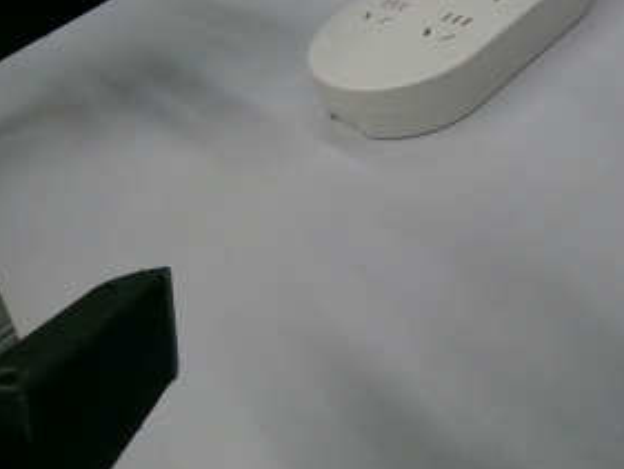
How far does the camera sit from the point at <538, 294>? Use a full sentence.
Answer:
In this image, the depth of the point at <538, 294> is roughly 16.3cm.
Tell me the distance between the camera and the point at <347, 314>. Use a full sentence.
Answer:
The distance between the lens and the point at <347, 314> is 18.6cm.
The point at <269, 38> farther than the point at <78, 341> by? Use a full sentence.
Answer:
Relative to the camera, the point at <269, 38> is deeper than the point at <78, 341> by 27.6cm.
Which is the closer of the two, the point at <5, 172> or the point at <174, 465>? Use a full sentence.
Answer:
The nearer to the camera, of the point at <5, 172> and the point at <174, 465>, is the point at <174, 465>.
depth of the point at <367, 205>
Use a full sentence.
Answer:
The point at <367, 205> lies at roughly 21.7cm from the camera.
